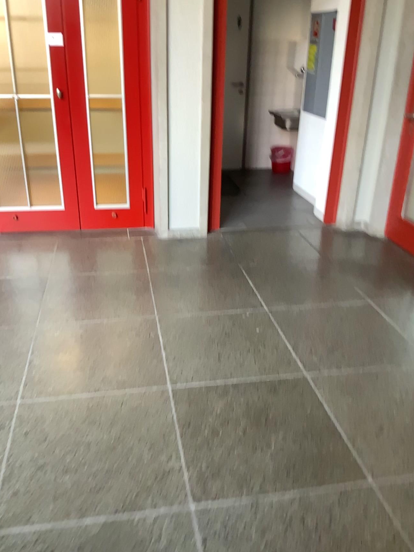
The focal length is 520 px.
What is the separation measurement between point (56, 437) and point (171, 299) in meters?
1.31

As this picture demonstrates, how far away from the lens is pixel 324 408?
90.8 inches

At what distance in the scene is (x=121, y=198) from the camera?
480 centimetres

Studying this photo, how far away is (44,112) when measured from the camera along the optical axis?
3983 mm

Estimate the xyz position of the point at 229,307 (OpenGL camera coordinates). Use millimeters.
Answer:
(142, -193, -3171)

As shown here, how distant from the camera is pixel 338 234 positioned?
443 cm

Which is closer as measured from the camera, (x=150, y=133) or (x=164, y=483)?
(x=164, y=483)

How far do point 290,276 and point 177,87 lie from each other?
1.64 m

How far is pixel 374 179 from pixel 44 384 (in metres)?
3.13

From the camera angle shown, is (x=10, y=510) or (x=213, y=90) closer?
(x=10, y=510)

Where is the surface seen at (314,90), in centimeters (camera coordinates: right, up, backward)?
(99, 171, -477)

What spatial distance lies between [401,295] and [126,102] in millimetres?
2497

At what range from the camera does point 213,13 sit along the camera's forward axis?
149 inches

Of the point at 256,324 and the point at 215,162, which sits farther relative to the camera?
the point at 215,162

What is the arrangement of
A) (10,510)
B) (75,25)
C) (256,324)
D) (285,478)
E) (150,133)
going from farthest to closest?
1. (150,133)
2. (75,25)
3. (256,324)
4. (285,478)
5. (10,510)

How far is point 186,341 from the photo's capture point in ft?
9.17

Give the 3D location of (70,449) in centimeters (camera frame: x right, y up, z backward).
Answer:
(-54, -69, -203)

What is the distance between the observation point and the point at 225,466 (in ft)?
6.46

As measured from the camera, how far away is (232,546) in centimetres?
166

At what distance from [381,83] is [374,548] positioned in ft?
11.3

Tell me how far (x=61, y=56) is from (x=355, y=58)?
226cm

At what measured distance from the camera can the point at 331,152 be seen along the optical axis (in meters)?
4.45

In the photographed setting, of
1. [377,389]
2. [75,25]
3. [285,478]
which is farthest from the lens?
[75,25]
